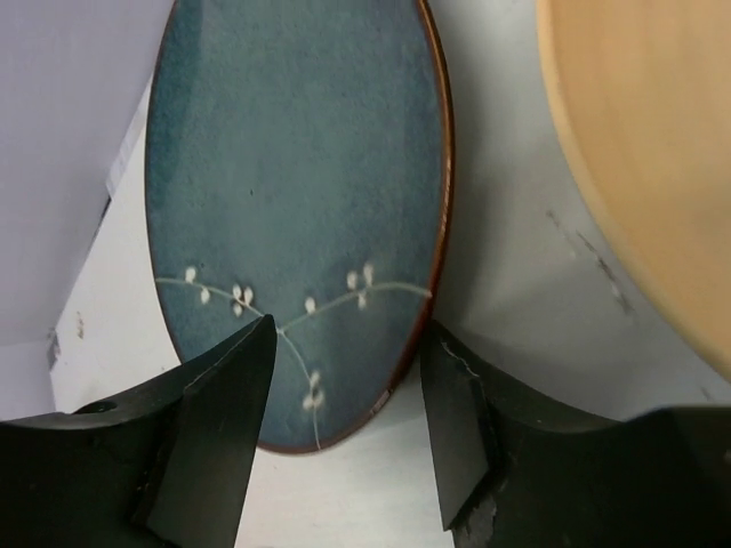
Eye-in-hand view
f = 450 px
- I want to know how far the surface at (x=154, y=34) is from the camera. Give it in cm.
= 31.3
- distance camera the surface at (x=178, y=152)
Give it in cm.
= 24.6
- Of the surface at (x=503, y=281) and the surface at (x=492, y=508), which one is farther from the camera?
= surface at (x=503, y=281)
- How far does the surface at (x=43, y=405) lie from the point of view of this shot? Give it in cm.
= 72.3
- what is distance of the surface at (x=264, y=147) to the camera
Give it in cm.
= 20.3
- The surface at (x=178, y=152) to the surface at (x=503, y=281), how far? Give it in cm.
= 19.8
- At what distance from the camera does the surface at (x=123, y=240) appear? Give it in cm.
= 38.8
